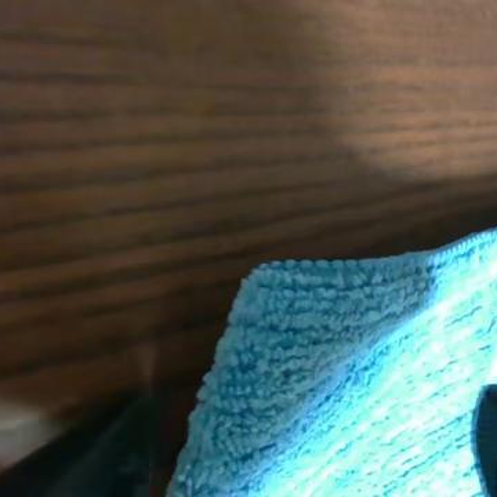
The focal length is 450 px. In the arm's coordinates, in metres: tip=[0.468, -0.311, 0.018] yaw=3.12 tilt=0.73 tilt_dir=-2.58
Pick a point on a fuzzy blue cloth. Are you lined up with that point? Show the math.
Fuzzy blue cloth: at (366, 344)
Where the gripper would land, going straight down: (284, 397)
Gap right in the picture ≈ 0.024 m
Gap up in the picture ≈ 0.009 m
Picture right, in the arm's axes = (cos(yaw), sin(yaw)) = (cos(3.12), sin(3.12)) = (-1.000, 0.022)
Picture up, in the arm's axes = (-sin(yaw), cos(yaw)) = (-0.022, -1.000)
Move = gap right × picture right + gap up × picture up = 0.024 × (-1.000, 0.022) + 0.009 × (-0.022, -1.000) = (-0.024, -0.008) m
New position = tip + move = (0.468, -0.311) + (-0.024, -0.008) = (0.444, -0.319) m
Length of the move = √((-0.024)² + (-0.008)²) = 0.025 m
Lined up (within 0.02 m)? 0.025 ≥ 0.02, so no
